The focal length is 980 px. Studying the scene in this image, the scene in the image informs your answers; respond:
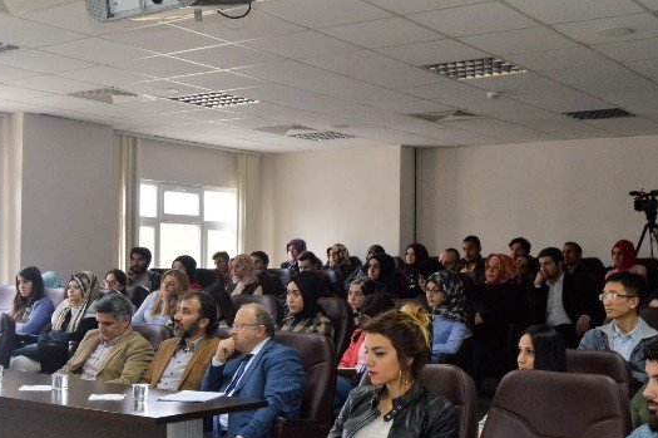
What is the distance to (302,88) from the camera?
8.89 m

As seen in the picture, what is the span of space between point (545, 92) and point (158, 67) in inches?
137

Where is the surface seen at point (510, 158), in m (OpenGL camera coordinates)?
(2.33, 0.77, -12.67)

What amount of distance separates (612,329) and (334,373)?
1302 millimetres

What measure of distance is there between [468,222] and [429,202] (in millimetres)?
618

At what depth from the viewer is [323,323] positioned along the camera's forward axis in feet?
19.4

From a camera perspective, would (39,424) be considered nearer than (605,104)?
Yes

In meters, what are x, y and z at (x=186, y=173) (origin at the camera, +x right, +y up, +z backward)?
(-1.91, 0.60, -13.11)

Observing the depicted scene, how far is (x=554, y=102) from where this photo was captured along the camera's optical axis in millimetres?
9499

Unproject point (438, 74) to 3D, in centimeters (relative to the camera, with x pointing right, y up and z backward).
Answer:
(90, 119, -823)

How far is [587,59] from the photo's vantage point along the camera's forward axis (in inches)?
297

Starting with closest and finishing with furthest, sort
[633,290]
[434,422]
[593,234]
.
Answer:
1. [434,422]
2. [633,290]
3. [593,234]

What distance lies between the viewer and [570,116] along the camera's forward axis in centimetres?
1036

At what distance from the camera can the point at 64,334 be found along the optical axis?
7.15 meters

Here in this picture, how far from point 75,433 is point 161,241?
843cm

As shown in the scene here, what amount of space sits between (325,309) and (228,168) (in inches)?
283

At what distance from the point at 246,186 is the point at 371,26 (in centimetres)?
753

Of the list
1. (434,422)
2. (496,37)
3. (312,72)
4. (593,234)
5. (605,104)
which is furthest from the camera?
(593,234)

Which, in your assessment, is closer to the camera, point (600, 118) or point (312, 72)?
point (312, 72)

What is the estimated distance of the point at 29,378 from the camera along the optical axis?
5.01 metres

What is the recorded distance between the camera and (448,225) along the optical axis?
1318 cm

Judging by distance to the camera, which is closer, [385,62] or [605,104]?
[385,62]

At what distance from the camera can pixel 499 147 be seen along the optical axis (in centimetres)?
1278
